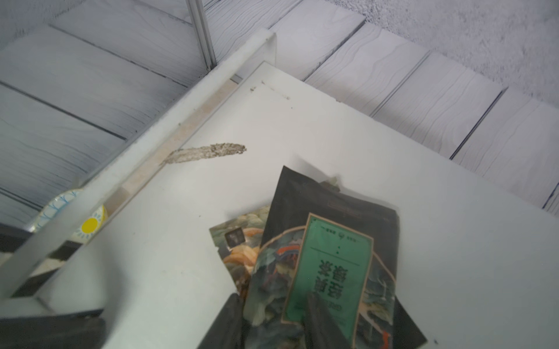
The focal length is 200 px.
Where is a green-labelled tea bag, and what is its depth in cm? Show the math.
Position in the image: (330, 265)
Endpoints: (295, 271), (366, 290)
Size in pixels = √((366 − 295)² + (290 − 271)²) = 73 px
Physical size ≈ 3.4 cm
Depth = focal length × physical size / size in pixels = 200 × 3.4 / 73 = 9.3 cm
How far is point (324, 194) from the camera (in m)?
0.11
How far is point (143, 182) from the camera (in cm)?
12.0
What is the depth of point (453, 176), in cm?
13.1
